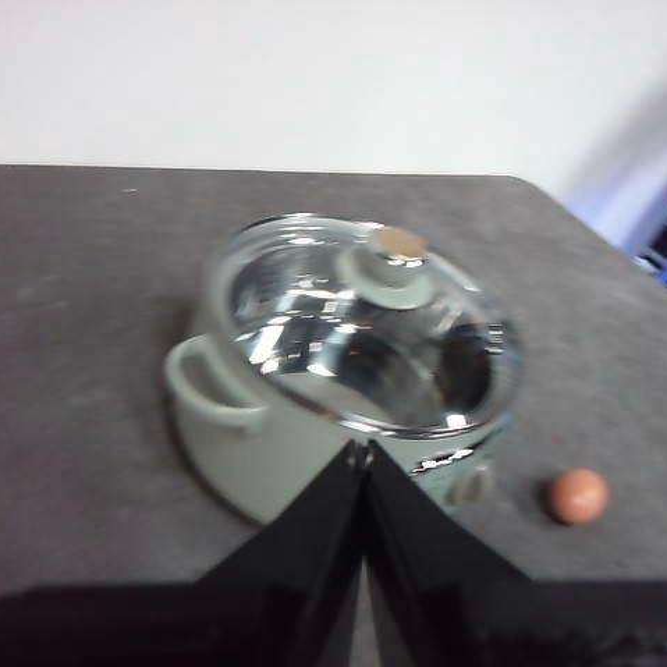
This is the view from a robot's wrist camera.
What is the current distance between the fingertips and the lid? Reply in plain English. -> 424 mm.
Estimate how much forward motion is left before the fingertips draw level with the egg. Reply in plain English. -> Still 331 mm.
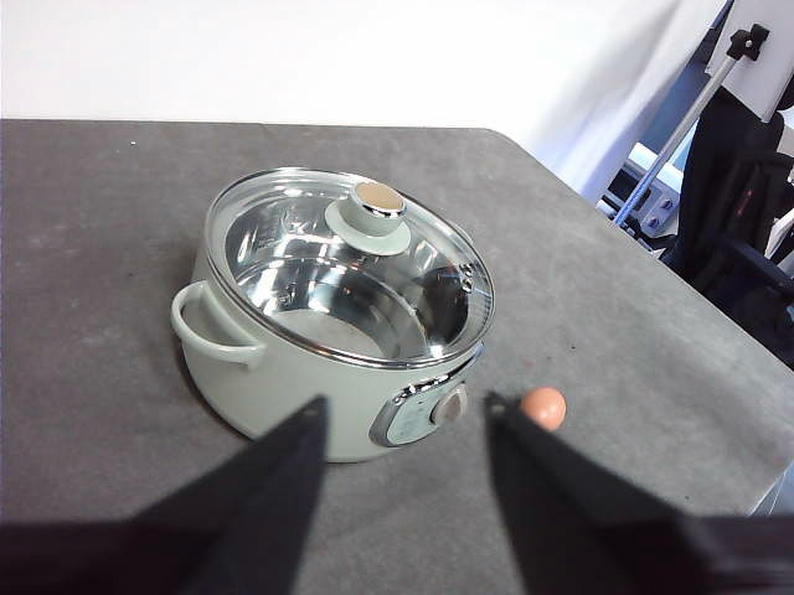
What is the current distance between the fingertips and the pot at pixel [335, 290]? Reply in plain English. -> 440 mm.
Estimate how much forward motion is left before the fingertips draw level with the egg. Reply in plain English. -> Still 358 mm.
